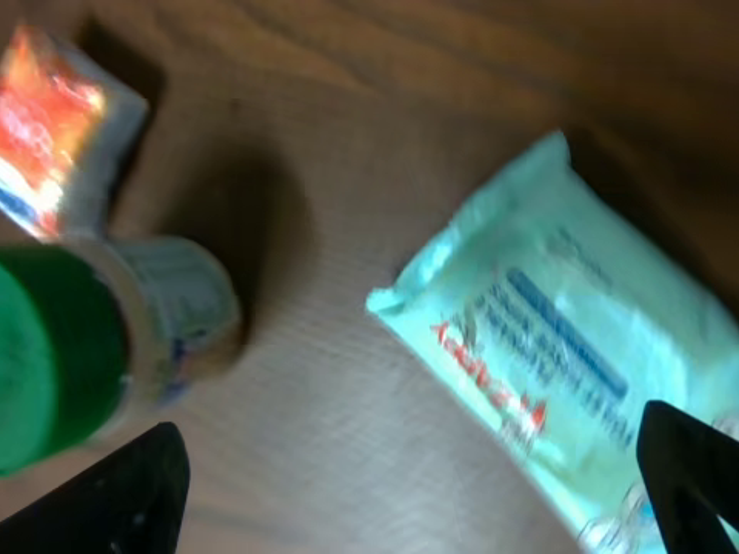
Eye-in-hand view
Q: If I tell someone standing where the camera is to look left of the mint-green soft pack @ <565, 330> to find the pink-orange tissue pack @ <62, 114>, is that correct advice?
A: yes
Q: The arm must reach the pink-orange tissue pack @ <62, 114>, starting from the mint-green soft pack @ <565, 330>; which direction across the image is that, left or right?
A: left
